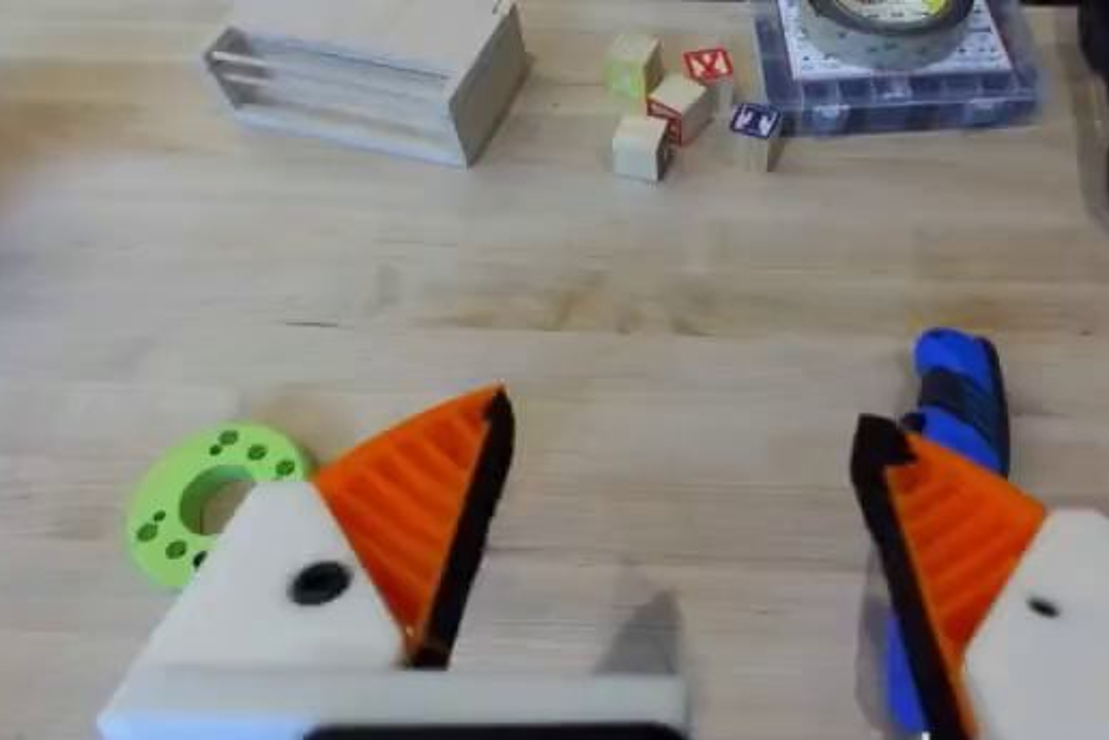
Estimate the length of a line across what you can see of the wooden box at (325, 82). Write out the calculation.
Actual size ≈ 20.2 cm
Opposite edges: (215, 82), (519, 82)
Apparent size = 519 - 215 = 304 px
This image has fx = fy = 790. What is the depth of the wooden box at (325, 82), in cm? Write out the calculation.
Depth = focal length * actual size / apparent size = 790 * 20.2 / 304 = 52.5 cm
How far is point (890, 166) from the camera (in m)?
0.53
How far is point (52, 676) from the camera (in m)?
0.37
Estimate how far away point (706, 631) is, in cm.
37.7
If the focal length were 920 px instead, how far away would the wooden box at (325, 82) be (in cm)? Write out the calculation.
Depth = focal length * actual size / apparent size = 920 * 20.2 / 304 = 61.1 cm
